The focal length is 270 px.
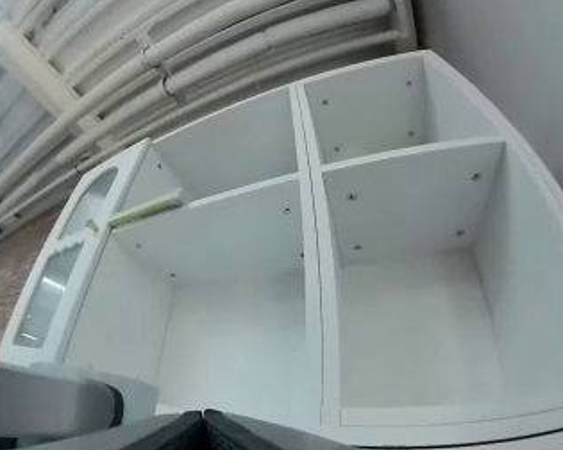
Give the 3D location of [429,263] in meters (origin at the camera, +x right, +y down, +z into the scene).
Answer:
(0.279, 0.063, 0.500)

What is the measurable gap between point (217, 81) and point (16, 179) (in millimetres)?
1657

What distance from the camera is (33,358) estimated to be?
30.3 centimetres

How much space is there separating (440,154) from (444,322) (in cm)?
26.9

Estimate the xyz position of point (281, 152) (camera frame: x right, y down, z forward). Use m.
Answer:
(0.003, -0.184, 0.702)

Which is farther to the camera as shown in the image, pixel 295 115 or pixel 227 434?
pixel 295 115

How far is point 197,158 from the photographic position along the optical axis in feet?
2.324

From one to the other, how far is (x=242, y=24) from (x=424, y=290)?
3.630 feet

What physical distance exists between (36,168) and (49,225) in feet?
1.367

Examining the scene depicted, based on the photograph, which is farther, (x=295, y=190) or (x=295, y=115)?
(x=295, y=115)

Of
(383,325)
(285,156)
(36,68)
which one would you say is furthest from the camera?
(36,68)

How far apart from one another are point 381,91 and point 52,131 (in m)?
1.592

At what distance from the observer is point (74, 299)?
1.169 ft

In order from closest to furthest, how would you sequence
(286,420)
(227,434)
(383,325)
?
1. (227,434)
2. (286,420)
3. (383,325)

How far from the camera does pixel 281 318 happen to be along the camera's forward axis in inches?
20.01

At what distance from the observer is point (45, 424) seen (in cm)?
6.3

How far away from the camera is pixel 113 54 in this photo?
49.75 inches

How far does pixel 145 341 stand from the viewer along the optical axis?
1.590 ft

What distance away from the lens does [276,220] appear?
450 mm

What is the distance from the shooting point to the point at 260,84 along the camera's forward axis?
119.5cm

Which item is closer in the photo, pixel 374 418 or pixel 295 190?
pixel 374 418

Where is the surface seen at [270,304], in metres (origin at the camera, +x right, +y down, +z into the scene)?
(-0.018, 0.159, 0.533)

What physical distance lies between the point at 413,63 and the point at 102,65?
1622mm
